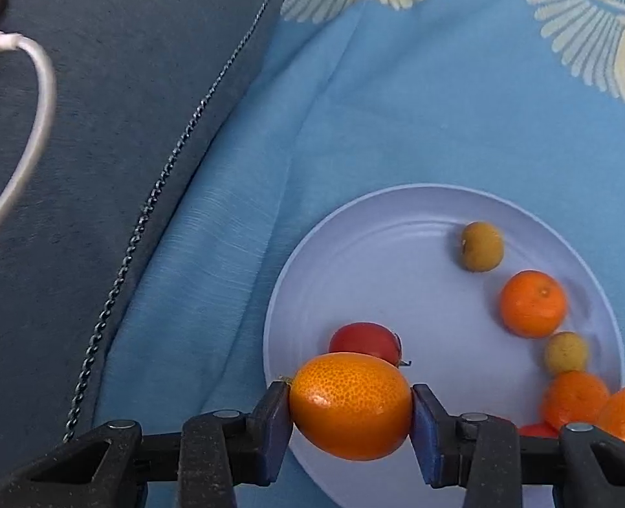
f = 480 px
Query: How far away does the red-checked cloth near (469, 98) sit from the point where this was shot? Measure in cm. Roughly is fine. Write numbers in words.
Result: not visible
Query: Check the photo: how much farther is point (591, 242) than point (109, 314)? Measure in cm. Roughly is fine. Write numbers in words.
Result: seven centimetres
